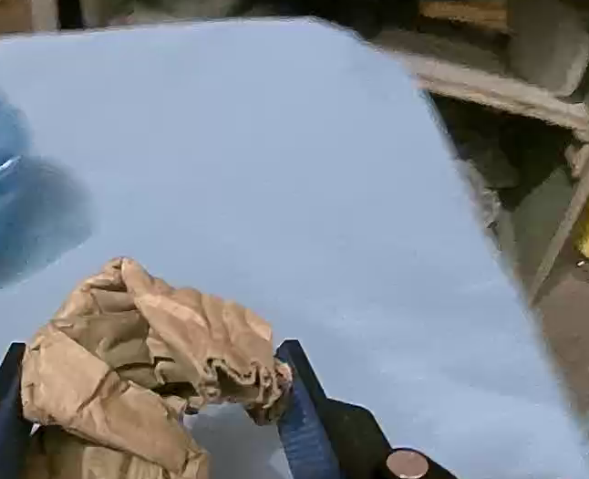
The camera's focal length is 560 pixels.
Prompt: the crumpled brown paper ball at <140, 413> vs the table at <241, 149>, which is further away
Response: The table.

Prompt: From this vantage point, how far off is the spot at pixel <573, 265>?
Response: Approximately 102.0 centimetres.

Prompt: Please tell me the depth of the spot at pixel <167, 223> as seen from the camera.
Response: Approximately 24.7 centimetres.

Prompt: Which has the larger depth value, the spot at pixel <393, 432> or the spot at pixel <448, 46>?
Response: The spot at pixel <448, 46>.

